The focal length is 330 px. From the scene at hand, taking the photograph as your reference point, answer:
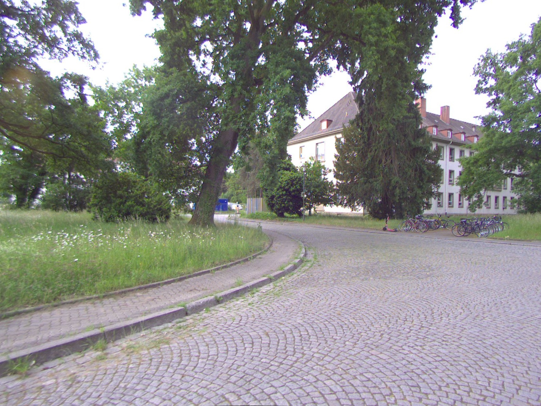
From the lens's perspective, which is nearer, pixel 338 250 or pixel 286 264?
pixel 286 264

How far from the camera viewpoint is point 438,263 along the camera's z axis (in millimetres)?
9289

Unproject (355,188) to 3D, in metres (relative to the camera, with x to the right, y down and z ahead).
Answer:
(7.60, -1.20, 30.57)

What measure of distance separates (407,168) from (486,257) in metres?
20.1

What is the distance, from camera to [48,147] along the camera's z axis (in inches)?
881

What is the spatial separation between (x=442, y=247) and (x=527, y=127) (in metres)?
28.8

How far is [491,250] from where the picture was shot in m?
12.3

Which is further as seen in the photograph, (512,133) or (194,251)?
(512,133)

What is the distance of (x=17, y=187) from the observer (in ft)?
128

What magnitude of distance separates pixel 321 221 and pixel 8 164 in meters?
35.1

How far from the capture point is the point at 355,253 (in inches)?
435

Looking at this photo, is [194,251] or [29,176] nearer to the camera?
[194,251]

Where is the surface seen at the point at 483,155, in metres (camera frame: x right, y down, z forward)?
(22.73, -4.91, 37.03)

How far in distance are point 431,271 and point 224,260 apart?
5.07 m

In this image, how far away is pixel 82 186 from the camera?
37.0m

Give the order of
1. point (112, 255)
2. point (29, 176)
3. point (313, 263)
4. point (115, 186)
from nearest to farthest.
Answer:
point (112, 255), point (313, 263), point (115, 186), point (29, 176)

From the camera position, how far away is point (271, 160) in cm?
1233

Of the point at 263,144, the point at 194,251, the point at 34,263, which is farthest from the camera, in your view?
the point at 263,144

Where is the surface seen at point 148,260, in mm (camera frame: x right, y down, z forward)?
(-2597, 1175, 6945)

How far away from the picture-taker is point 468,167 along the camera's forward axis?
132 ft

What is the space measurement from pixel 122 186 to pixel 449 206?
51.0 m

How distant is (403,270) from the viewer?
8.37 m

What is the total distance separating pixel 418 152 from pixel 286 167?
13.8 metres
